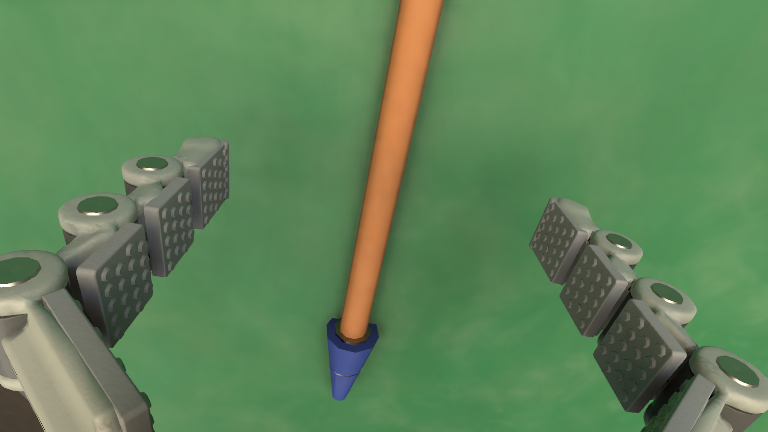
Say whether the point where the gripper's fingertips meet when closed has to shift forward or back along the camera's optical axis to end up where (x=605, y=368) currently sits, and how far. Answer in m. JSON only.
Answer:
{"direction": "back", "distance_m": 0.042}

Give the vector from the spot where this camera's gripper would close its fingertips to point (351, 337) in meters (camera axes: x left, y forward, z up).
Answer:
(0.021, 0.082, -0.077)

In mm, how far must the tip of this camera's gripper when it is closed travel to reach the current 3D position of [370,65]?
60

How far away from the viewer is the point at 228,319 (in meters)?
0.246

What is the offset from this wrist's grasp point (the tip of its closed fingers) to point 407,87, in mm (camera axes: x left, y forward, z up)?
(-7, 10, 43)

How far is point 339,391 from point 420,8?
0.221 m

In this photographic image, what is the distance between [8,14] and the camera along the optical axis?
0.530ft

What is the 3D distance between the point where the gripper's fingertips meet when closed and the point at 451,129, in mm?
56

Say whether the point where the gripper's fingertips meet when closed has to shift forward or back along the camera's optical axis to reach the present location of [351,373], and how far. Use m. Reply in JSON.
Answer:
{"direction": "forward", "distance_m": 0.093}

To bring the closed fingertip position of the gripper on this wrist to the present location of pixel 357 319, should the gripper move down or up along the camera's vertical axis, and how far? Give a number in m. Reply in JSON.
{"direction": "down", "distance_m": 0.065}

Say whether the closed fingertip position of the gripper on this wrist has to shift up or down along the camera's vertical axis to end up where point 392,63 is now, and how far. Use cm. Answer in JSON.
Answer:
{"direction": "up", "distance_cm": 5.2}

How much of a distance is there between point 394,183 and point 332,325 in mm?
104

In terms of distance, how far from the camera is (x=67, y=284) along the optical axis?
0.253 ft

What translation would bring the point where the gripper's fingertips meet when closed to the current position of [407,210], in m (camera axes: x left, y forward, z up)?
(-0.010, 0.057, -0.005)

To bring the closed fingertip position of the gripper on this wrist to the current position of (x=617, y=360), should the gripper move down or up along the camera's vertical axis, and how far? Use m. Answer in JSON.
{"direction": "down", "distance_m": 0.045}

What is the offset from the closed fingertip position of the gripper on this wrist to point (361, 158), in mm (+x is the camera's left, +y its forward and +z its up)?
(13, 43, 20)

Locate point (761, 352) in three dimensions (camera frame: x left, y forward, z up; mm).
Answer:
(-241, 258, -87)

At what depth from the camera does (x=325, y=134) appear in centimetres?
18.6

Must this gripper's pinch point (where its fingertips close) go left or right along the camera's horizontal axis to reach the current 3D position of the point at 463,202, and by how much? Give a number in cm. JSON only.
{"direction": "right", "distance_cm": 3.8}
